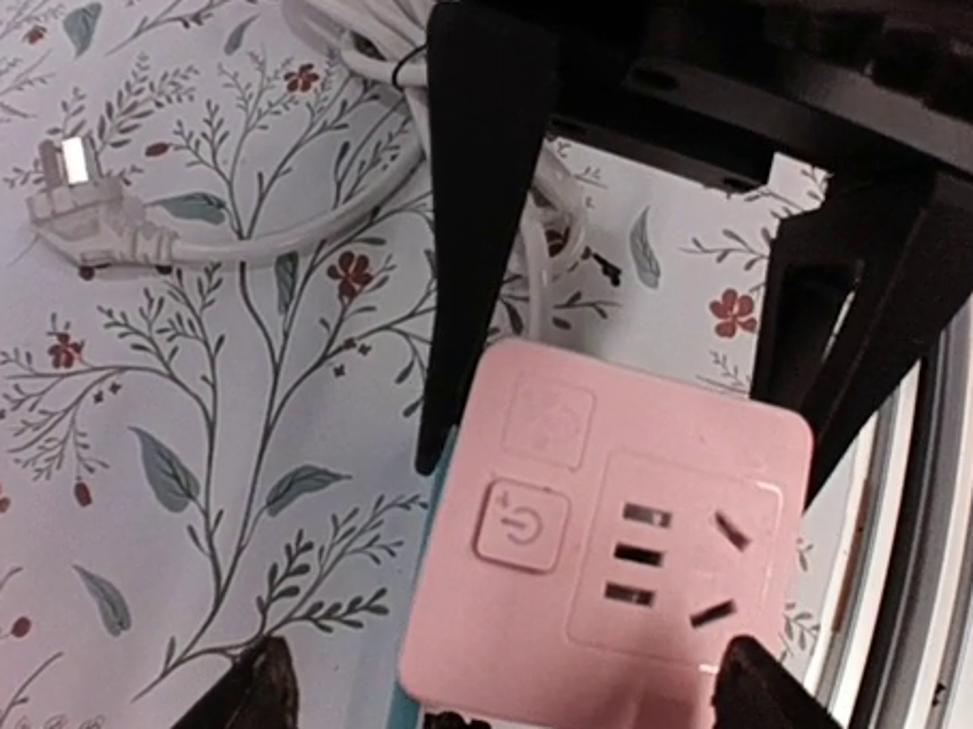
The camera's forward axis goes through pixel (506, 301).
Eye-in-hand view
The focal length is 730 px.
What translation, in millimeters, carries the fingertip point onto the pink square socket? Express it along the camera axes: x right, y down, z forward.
[16, -18, 14]
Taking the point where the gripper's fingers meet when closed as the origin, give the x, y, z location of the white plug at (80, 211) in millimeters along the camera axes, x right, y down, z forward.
[-138, -83, 117]
